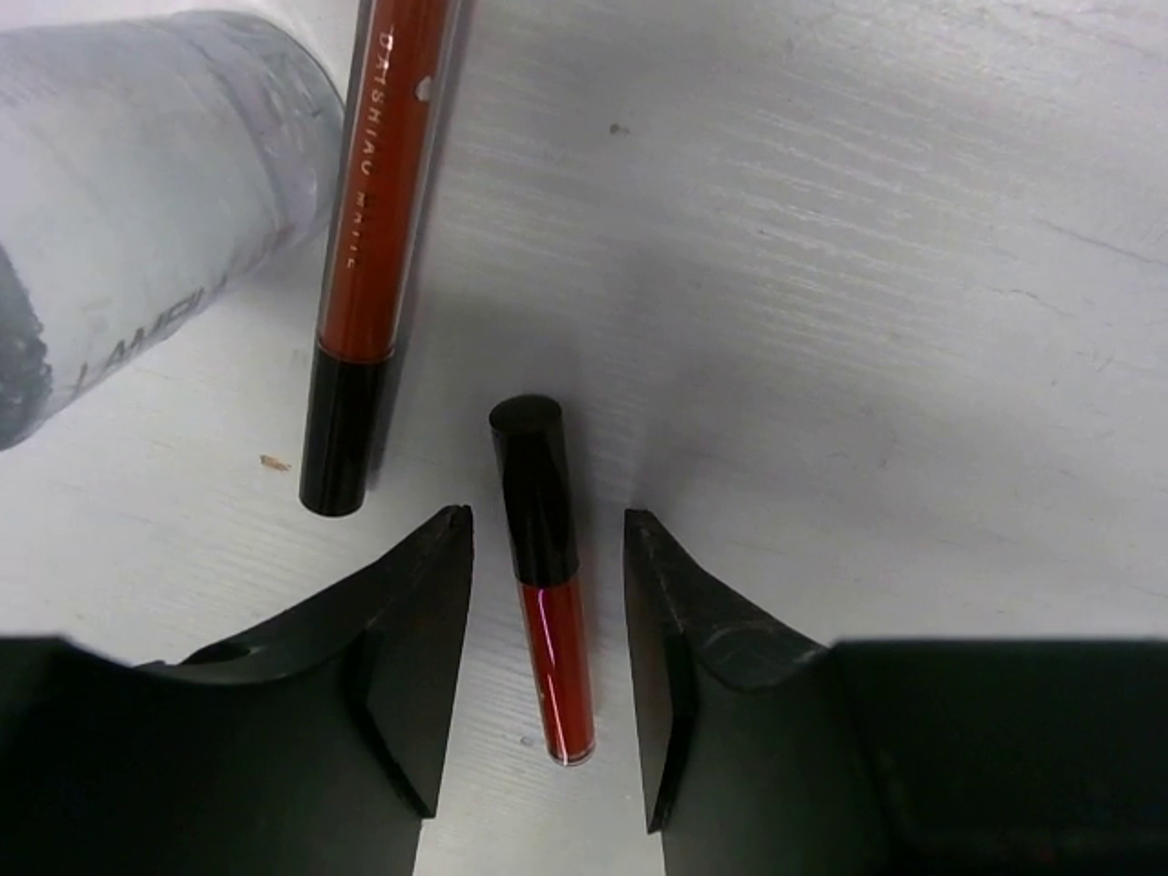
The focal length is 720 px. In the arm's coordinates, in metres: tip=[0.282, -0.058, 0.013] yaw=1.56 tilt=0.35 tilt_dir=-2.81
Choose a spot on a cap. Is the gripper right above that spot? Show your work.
Cap: at (524, 420)
Spot straight below the gripper: (544, 525)
Gap right in the image ≈ -0.002 m
Gap up in the image ≈ 0.028 m
Image right, in the arm's axes = (cos(yaw), sin(yaw)) = (cos(1.56), sin(1.56)) = (0.011, 1.000)
Image up, in the arm's axes = (-sin(yaw), cos(yaw)) = (-1.000, 0.011)
Move = gap right × image right + gap up × image up = -0.002 × (0.011, 1.000) + 0.028 × (-1.000, 0.011) = (-0.028, -0.002) m
Goal = tip + move = (0.282, -0.058) + (-0.028, -0.002) = (0.254, -0.060) m
Length of the move = √((-0.028)² + (-0.002)²) = 0.028 m
Lined up (within 0.02 m)? 0.028 ≥ 0.02, so no
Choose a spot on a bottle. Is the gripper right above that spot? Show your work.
Bottle: at (172, 145)
Spot straight below the gripper: (544, 525)
Gap right in the image ≈ -0.037 m
Gap up in the image ≈ 0.080 m
Image right, in the arm's axes = (cos(yaw), sin(yaw)) = (cos(1.56), sin(1.56)) = (0.011, 1.000)
Image up, in the arm's axes = (-sin(yaw), cos(yaw)) = (-1.000, 0.011)
Move = gap right × image right + gap up × image up = -0.037 × (0.011, 1.000) + 0.080 × (-1.000, 0.011) = (-0.080, -0.036) m
Goal = tip + move = (0.282, -0.058) + (-0.080, -0.036) = (0.202, -0.094) m
Length of the move = √((-0.080)² + (-0.036)²) = 0.088 m
Lined up (within 0.02 m)? 0.088 ≥ 0.02, so no
